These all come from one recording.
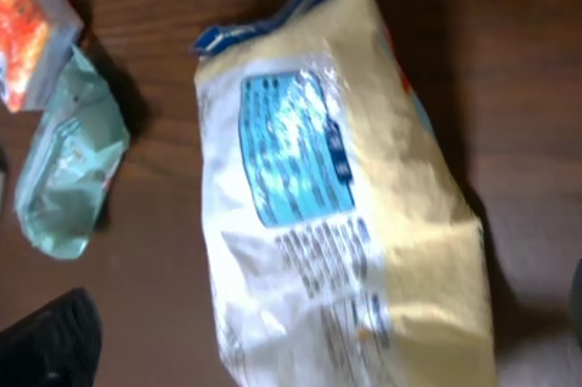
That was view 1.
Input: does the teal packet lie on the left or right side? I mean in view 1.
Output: left
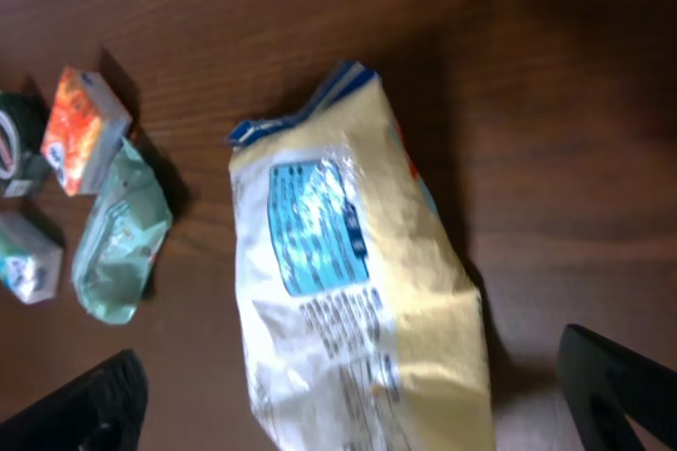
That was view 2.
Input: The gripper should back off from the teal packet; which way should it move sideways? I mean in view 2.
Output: right
